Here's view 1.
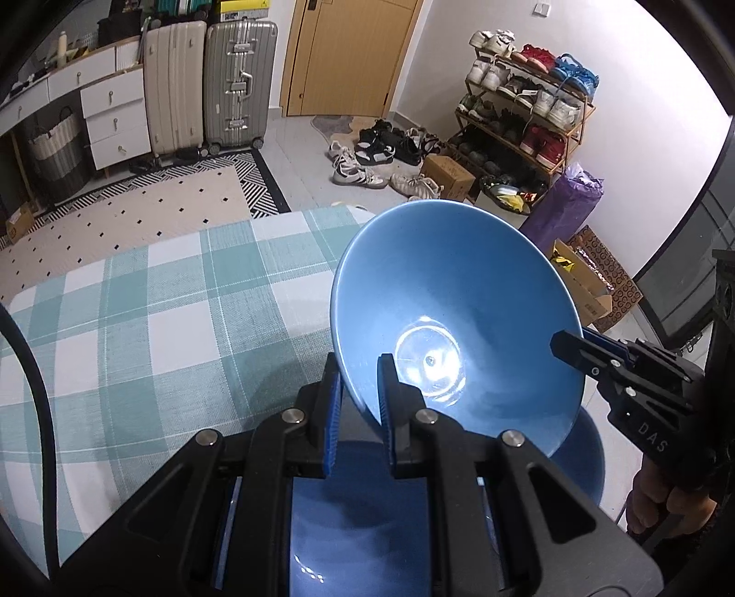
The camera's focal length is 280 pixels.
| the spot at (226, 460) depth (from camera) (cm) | 6 |
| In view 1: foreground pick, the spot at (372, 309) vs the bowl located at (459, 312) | spot at (372, 309) |
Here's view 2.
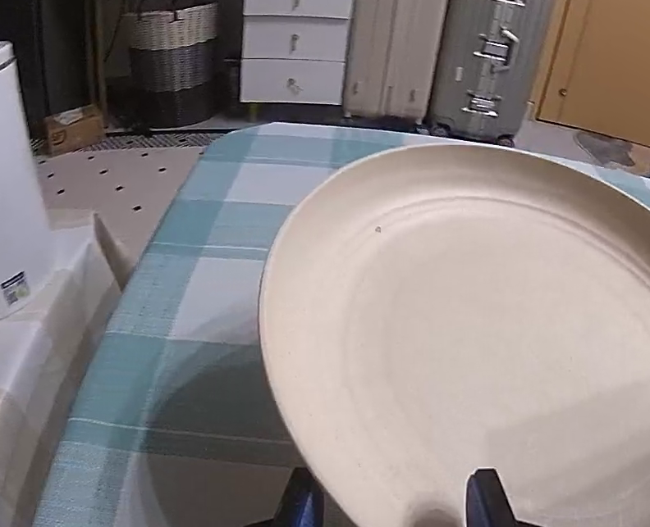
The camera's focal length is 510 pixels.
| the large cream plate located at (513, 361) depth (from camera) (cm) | 17 |
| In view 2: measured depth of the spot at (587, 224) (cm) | 22 |
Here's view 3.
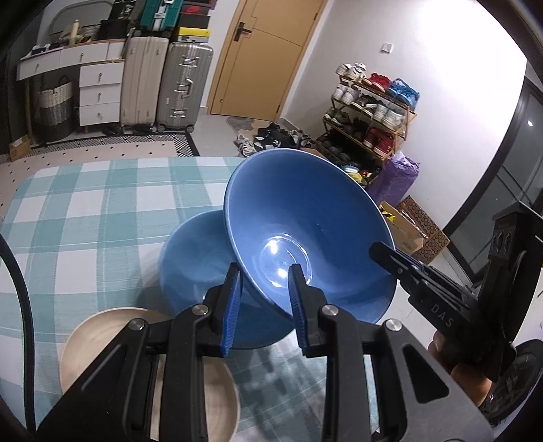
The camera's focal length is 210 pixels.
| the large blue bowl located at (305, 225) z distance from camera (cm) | 25 |
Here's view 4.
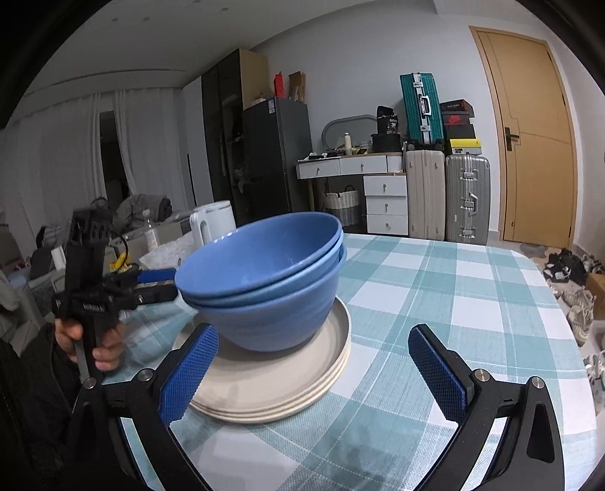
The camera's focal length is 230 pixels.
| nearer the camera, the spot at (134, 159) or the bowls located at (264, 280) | bowls located at (264, 280) |
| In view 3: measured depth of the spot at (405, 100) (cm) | 126 |
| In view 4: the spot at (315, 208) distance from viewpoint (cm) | 259 |
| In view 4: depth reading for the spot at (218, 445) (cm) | 15 |
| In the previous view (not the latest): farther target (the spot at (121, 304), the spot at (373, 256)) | spot at (121, 304) |
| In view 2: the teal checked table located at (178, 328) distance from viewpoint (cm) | 31 |
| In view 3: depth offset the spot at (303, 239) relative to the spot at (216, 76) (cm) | -180 |
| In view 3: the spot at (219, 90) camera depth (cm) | 220 |
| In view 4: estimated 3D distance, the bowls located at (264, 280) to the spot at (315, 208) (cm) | 249 |
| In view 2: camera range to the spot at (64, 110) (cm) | 193 |
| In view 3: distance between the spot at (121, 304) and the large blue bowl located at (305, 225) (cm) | 32 |
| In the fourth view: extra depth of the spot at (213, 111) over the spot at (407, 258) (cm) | 217 |
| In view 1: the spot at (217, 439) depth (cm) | 6 |
